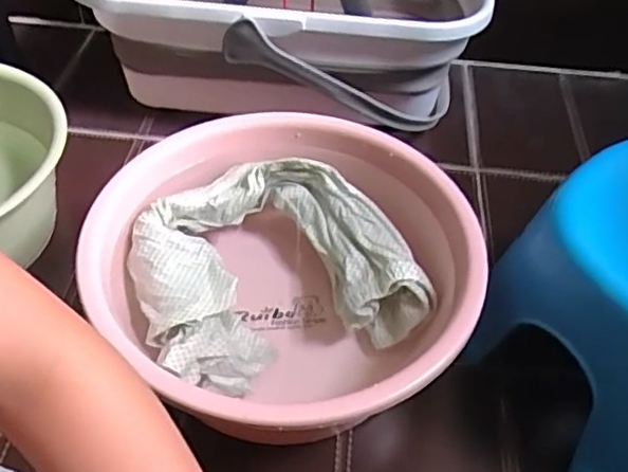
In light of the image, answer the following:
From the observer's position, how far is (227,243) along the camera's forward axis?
26.37 inches

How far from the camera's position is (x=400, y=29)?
735mm

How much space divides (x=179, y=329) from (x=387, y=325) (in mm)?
186

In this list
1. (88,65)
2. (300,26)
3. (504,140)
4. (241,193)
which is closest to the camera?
(241,193)

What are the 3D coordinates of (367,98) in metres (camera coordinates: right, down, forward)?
(0.067, -0.171, 0.800)

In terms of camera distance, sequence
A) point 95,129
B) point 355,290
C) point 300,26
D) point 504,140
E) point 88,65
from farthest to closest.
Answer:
point 88,65, point 504,140, point 95,129, point 300,26, point 355,290

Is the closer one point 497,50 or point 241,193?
point 241,193

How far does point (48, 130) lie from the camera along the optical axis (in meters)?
0.755

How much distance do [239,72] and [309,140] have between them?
0.691 ft

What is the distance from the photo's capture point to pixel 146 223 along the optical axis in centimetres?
59.5

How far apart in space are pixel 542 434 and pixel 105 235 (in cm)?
49.4

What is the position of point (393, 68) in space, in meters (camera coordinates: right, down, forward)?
(0.097, -0.204, 0.782)

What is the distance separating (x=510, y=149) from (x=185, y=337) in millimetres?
621

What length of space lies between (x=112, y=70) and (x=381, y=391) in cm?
80.4

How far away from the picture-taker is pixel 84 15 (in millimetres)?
1044

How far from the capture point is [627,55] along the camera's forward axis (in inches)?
39.31

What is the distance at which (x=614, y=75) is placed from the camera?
1.025 metres

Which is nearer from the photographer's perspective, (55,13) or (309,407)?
(309,407)

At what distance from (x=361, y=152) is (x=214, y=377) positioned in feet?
0.925

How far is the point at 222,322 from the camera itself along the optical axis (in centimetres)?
54.5

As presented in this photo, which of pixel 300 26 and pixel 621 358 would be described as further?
pixel 300 26

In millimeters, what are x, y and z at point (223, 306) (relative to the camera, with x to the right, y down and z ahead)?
(-77, 60, 548)

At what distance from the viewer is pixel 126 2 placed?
2.437 feet
